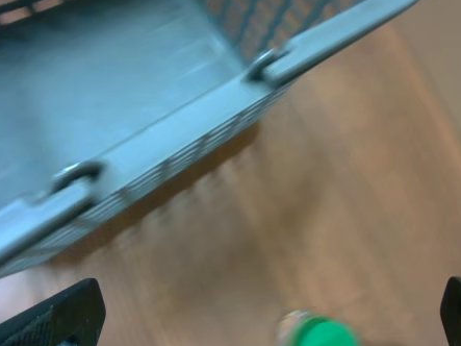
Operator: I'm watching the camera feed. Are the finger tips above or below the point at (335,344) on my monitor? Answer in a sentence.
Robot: In the camera image, the finger tips are above the point at (335,344).
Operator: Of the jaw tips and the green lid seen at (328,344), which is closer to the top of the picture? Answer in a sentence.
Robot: The jaw tips are nearer the top of the picture than the green lid seen at (328,344).
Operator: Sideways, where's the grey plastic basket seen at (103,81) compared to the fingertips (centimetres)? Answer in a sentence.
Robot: I need to move sideways to line up with the grey plastic basket seen at (103,81), and the move is 19.6 cm left.
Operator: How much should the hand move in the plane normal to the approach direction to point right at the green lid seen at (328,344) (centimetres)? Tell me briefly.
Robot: It's 5.4 cm right and 22.4 cm down.
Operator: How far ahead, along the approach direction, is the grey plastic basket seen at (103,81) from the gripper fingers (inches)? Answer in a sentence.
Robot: Looking down the gripper's axis, the fingertips are behind the grey plastic basket seen at (103,81) by 12.7 in.
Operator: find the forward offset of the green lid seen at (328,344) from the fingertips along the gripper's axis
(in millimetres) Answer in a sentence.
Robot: In the gripper's forward direction, the gap from the tips to the green lid seen at (328,344) measures 157 mm.
